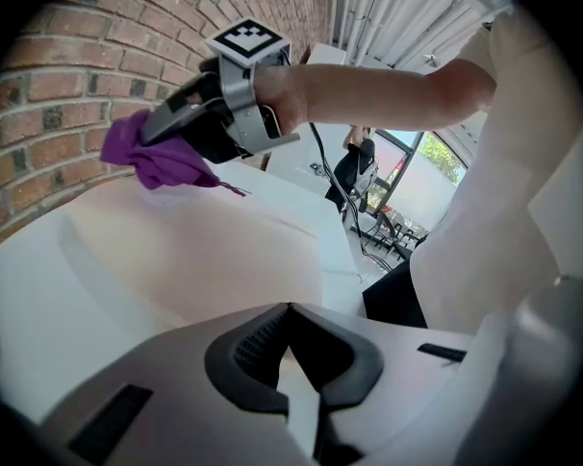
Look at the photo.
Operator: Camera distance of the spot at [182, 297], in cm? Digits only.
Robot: 13.4
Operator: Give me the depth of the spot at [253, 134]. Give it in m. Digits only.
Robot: 0.134
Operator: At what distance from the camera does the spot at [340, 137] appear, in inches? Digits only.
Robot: 80.2
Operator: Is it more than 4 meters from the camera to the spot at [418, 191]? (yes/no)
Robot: no
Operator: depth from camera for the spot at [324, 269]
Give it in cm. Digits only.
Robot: 28.6
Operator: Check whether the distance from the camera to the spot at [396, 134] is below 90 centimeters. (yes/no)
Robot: no
